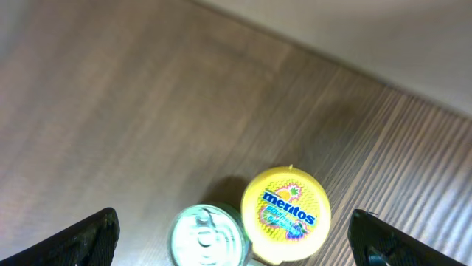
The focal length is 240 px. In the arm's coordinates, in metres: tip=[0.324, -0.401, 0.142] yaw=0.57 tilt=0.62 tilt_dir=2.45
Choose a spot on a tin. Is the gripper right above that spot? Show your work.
Tin: at (209, 241)
Going straight down, the gripper lands at: (252, 202)
Gap right in the image ≈ -0.049 m
Gap up in the image ≈ -0.046 m
Image right, in the arm's axes = (cos(yaw), sin(yaw)) = (cos(0.57), sin(0.57)) = (0.842, 0.540)
Image up, in the arm's axes = (-sin(yaw), cos(yaw)) = (-0.540, 0.842)
Move = gap right × image right + gap up × image up = -0.049 × (0.842, 0.540) + (-0.046) × (-0.540, 0.842) = (-0.016, -0.065) m
Goal = tip + move = (0.324, -0.401) + (-0.016, -0.065) = (0.308, -0.466) m
Length of the move = √((-0.016)² + (-0.065)²) = 0.067 m
Lined up (within 0.02 m)? 0.067 ≥ 0.02, so no
